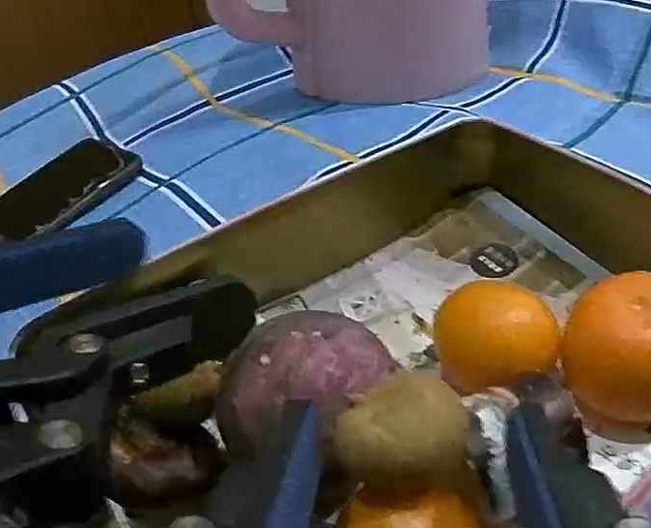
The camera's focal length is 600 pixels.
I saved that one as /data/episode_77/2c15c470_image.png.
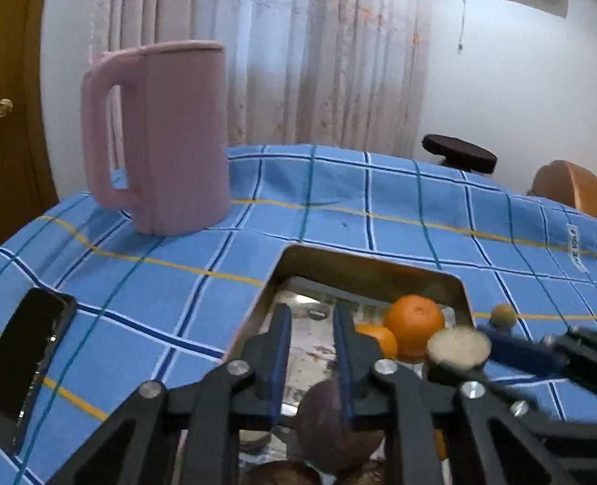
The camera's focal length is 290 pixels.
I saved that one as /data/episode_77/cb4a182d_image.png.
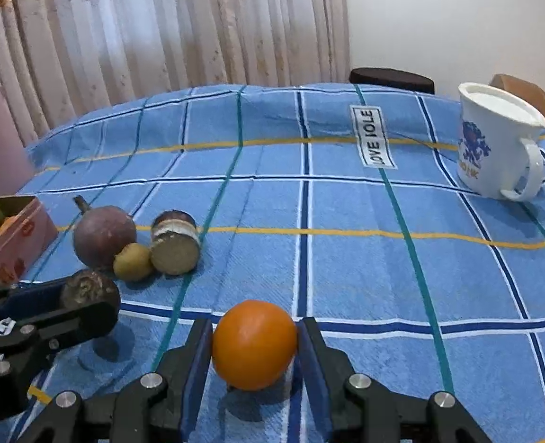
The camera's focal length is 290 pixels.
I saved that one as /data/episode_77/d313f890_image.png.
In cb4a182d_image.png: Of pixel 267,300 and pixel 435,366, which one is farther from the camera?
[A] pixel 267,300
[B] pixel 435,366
[A] pixel 267,300
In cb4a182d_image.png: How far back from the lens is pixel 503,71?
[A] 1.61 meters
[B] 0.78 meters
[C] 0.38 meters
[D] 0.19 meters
[A] 1.61 meters
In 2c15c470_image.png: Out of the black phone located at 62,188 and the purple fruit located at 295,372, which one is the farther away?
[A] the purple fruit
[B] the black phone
[B] the black phone
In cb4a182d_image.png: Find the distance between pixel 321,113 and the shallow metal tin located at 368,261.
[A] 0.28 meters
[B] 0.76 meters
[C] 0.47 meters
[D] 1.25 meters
[D] 1.25 meters
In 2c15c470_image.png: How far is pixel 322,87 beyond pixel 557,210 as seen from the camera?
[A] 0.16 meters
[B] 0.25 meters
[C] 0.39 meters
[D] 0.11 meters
[A] 0.16 meters
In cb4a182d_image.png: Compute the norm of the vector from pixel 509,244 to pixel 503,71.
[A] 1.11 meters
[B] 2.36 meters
[B] 2.36 meters
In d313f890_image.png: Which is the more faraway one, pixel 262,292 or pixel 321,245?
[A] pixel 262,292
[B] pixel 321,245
[B] pixel 321,245
